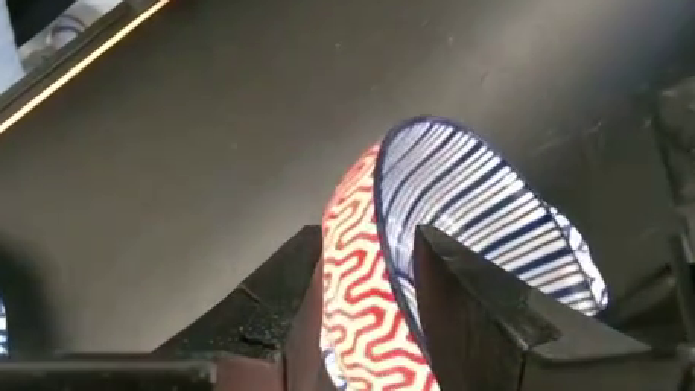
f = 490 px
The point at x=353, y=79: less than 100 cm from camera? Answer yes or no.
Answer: Yes
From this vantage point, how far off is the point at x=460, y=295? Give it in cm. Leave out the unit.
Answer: 8
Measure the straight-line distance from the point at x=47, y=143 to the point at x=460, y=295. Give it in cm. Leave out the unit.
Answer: 38
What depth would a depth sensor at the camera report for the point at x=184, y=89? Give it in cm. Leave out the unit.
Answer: 38
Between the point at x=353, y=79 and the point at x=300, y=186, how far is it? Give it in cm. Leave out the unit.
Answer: 10
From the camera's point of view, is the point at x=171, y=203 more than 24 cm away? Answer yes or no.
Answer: Yes
